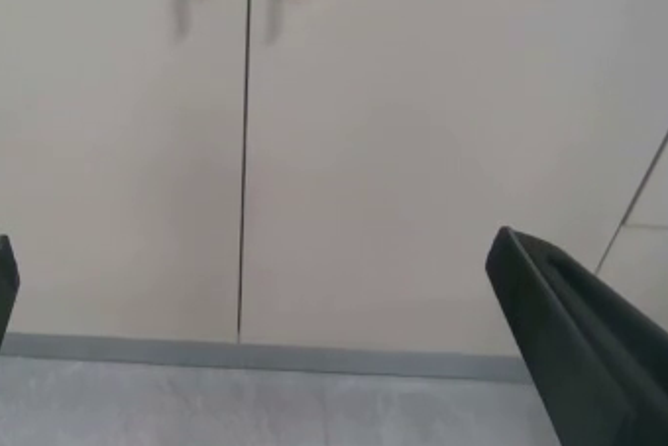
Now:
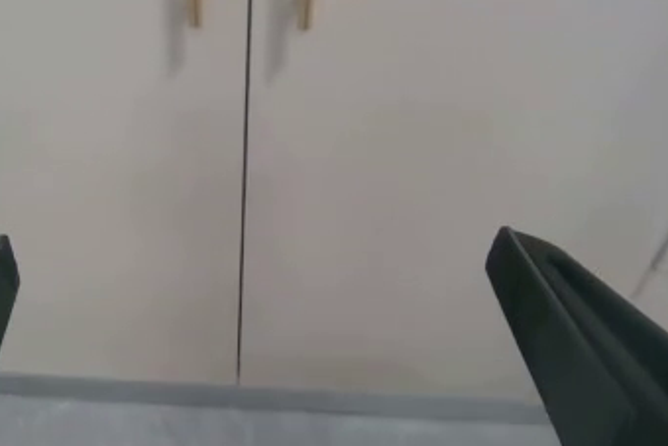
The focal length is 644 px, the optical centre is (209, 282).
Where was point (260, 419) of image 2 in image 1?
[260, 380]
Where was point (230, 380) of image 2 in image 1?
[232, 337]
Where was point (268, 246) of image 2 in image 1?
[266, 205]
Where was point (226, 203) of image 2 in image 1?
[228, 164]
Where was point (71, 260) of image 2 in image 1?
[83, 221]
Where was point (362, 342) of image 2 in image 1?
[355, 300]
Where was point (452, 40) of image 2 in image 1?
[433, 7]
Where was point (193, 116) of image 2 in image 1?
[197, 81]
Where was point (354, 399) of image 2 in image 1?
[349, 360]
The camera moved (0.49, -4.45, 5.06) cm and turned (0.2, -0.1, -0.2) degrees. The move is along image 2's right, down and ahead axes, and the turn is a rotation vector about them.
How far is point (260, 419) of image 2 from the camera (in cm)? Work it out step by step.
In image 1: (260, 380)
Lens distortion: small
Without the rotation = (260, 380) rotated by (-0.2, 0.1, 0.2) degrees = (261, 382)
Shift in y = 382 - 419 = -37 px
Pixels from centre = 382 - 282 = 100 px
Depth = (focal length * move down - pixels from centre * move ahead) / shift = (644 * (-4.45) - 100 * 5.06) / (-37) = (-2865.8 - 506) / (-37) = -3371.8 / (-37) = 91.1 cm
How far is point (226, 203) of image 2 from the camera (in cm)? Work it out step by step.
In image 1: (228, 164)
Lens distortion: small
Without the rotation = (228, 164) rotated by (-0.2, 0.1, 0.2) degrees = (230, 166)
Shift in y = 166 - 203 = -37 px
Pixels from centre = 166 - 282 = -116 px
Depth = (focal length * move down - pixels from centre * move ahead) / shift = (644 * (-4.45) - (-116) * 5.06) / (-37) = (-2865.8 - (-586.96)) / (-37) = -2278.84 / (-37) = 61.6 cm
